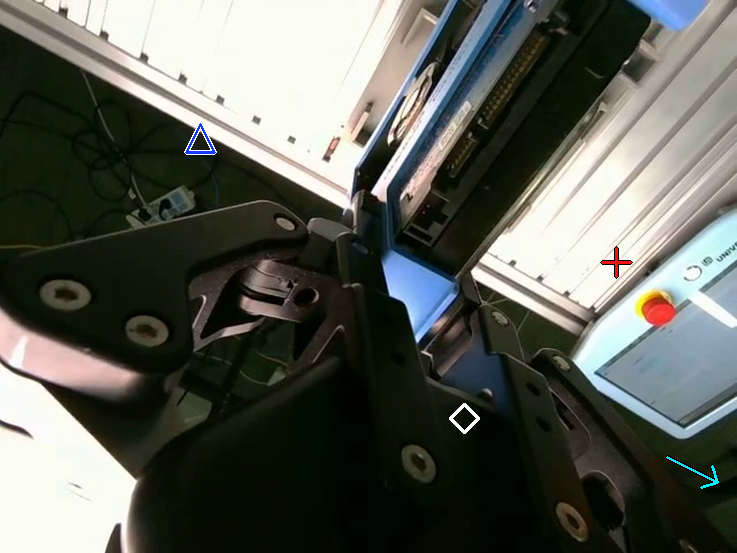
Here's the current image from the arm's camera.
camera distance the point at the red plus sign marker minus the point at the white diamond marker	0.421 m
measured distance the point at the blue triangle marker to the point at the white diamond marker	1.393 m
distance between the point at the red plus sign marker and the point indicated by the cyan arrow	2.028 m
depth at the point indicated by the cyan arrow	1.891 m
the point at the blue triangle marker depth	1.317 m
